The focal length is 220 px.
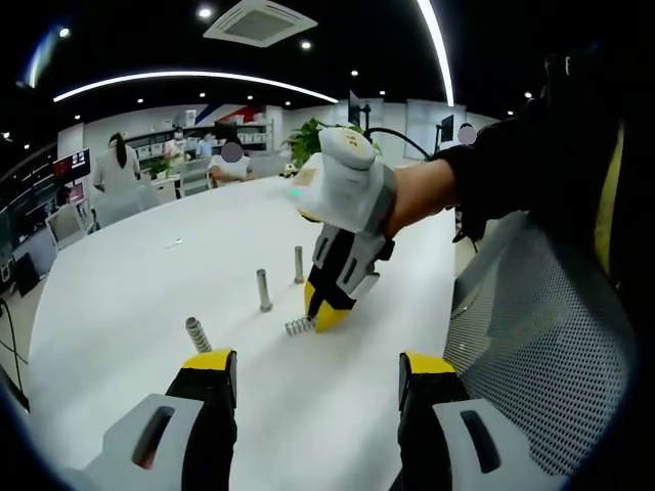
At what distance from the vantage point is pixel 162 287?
0.294 metres

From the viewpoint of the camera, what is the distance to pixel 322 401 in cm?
16.3

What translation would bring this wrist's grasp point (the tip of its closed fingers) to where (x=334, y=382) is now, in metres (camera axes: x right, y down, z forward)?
(0.007, 0.065, 0.067)

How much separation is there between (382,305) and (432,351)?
0.320 feet

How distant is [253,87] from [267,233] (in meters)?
6.061

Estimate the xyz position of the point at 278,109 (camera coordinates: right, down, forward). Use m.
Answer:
(-1.421, -4.563, 5.673)

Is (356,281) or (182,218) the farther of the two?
(182,218)

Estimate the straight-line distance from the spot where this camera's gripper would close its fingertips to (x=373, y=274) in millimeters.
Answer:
97

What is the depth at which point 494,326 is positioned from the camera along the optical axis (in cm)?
17.1

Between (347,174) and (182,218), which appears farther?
(182,218)

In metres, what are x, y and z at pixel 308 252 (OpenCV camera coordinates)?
(-0.029, -0.003, 0.420)

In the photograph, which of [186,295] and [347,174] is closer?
[347,174]

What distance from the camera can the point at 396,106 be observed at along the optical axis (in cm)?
454.3

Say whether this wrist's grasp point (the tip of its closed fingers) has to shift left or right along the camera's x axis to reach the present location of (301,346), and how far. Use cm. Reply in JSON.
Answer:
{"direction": "left", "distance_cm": 2.8}

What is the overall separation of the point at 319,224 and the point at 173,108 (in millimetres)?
5946

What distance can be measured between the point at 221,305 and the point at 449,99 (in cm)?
552.8

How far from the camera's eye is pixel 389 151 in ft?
15.487

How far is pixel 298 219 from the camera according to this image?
594mm

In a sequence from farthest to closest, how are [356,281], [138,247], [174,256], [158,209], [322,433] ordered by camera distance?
[158,209], [138,247], [174,256], [356,281], [322,433]

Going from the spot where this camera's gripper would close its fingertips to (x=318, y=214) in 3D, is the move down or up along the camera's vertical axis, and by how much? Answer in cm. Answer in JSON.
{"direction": "up", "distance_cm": 8.7}

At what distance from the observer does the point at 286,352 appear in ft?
0.700

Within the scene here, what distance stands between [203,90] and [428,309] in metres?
6.274

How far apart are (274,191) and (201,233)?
0.516m

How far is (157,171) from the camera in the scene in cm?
256.2

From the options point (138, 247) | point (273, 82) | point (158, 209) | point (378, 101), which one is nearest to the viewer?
point (138, 247)

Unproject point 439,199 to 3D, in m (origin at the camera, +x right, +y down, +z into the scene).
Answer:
(0.112, -0.052, 0.184)

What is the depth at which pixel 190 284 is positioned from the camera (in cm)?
30.8
